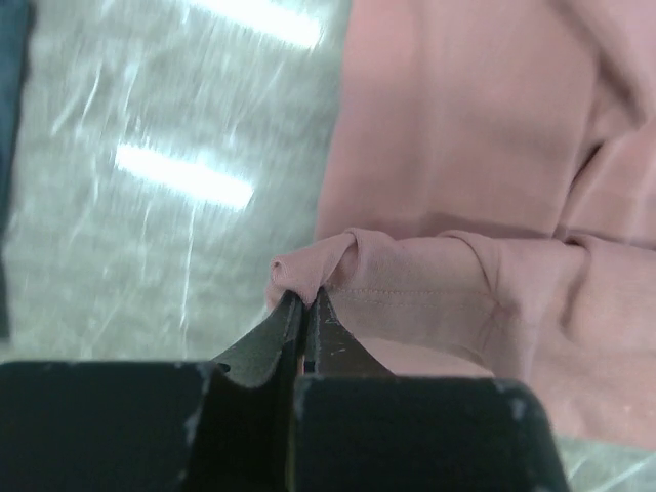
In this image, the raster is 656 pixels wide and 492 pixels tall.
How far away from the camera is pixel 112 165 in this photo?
7.42 inches

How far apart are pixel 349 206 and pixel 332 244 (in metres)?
0.052

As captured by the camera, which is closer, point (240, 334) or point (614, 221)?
point (614, 221)

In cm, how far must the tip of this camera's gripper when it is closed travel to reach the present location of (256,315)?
8.3

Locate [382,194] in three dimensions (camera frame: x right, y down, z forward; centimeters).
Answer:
(2.6, -2.6, 18.8)

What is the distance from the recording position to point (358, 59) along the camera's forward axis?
6.65 inches

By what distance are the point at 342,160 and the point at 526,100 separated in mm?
84

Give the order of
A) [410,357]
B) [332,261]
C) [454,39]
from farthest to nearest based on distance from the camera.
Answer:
[410,357]
[454,39]
[332,261]

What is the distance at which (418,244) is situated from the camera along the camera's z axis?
164 mm

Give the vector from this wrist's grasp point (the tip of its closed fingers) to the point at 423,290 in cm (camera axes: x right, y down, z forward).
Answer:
(4.6, 0.0, 1.7)

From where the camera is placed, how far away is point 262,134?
18.6cm

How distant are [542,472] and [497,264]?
0.482ft

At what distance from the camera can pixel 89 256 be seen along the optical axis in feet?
0.675

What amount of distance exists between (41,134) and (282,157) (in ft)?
0.362

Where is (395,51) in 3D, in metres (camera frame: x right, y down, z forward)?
(0.029, -0.083, 0.167)

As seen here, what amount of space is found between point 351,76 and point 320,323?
0.378 ft

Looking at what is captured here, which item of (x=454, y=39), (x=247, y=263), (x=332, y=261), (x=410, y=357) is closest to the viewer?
(x=332, y=261)

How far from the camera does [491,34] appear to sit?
0.547 feet

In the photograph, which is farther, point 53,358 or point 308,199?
point 53,358

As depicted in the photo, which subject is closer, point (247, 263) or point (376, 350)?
point (376, 350)

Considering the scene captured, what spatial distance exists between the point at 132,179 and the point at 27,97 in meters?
0.054

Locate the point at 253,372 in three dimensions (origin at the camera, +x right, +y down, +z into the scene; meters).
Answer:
(-0.013, 0.023, 0.073)

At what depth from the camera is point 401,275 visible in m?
0.161

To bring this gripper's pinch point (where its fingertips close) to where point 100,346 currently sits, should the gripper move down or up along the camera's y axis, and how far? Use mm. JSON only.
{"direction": "down", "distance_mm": 39}

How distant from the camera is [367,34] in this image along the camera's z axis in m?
0.165

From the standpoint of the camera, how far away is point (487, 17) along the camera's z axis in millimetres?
165

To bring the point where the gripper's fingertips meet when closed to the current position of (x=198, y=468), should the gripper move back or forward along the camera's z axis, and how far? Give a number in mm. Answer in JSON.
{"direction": "back", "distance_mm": 113}
